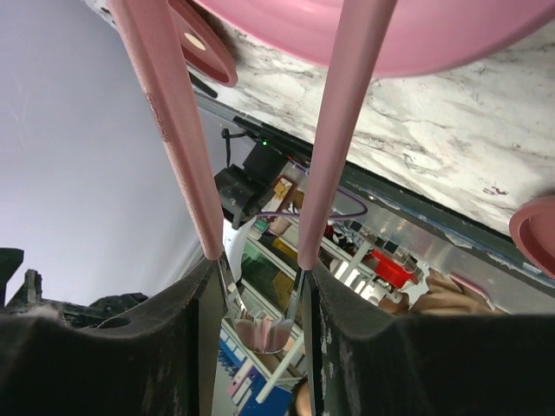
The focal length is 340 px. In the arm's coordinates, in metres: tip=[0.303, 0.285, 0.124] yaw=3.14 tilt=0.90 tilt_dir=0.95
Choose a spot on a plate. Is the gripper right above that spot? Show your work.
Plate: at (434, 35)
Where the gripper would land: (411, 48)
Offset right in the picture ≈ 0.002 m
Offset up in the picture ≈ 0.055 m
Picture right, in the arm's axes = (cos(yaw), sin(yaw)) = (cos(3.14), sin(3.14)) = (-1.000, 0.002)
Picture up, in the arm's axes = (-sin(yaw), cos(yaw)) = (-0.002, -1.000)
Move = offset right × picture right + offset up × picture up = 0.002 × (-1.000, 0.002) + 0.055 × (-0.002, -1.000) = (-0.002, -0.055) m
Target = tip + move = (0.303, 0.285) + (-0.002, -0.055) = (0.301, 0.230) m
Distance to move = √((-0.002)² + (-0.055)²) = 0.055 m
Lined up (within 0.02 m)? 0.055 ≥ 0.02, so no
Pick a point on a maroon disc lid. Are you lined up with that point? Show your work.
Maroon disc lid: at (532, 223)
Where the gripper would land: (411, 48)
Offset right in the picture ≈ 0.129 m
Offset up in the picture ≈ -0.068 m
Picture right, in the arm's axes = (cos(yaw), sin(yaw)) = (cos(3.14), sin(3.14)) = (-1.000, 0.002)
Picture up, in the arm's axes = (-sin(yaw), cos(yaw)) = (-0.002, -1.000)
Move = offset right × picture right + offset up × picture up = 0.129 × (-1.000, 0.002) + (-0.068) × (-0.002, -1.000) = (-0.129, 0.068) m
Target = tip + move = (0.303, 0.285) + (-0.129, 0.068) = (0.174, 0.353) m
Distance to move = √((-0.129)² + 0.068²) = 0.146 m
Lined up (within 0.02 m)? 0.146 ≥ 0.02, so no
